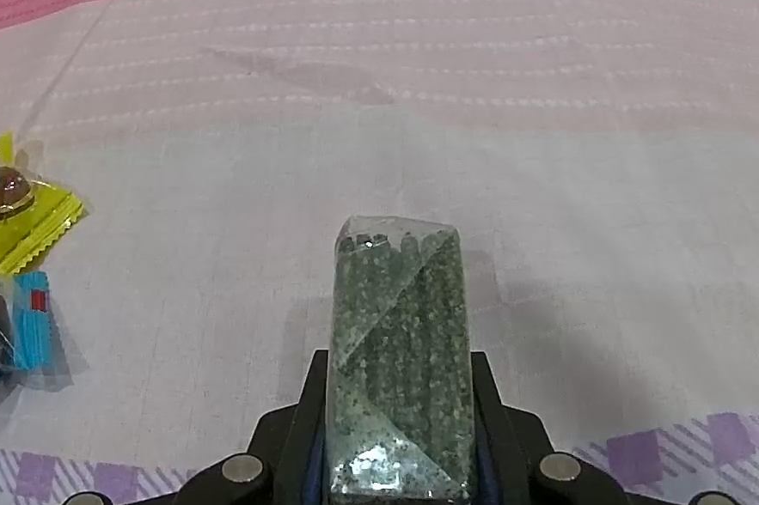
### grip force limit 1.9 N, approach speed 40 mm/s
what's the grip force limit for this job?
1.9 N

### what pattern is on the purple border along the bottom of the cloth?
checkered

### Is the dark green seaweed bar seen at (402, 337) small enough across to fit a 1 cm opening? Answer yes or no.
no

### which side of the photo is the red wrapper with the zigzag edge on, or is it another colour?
yellow

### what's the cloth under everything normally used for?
covering a table or bed

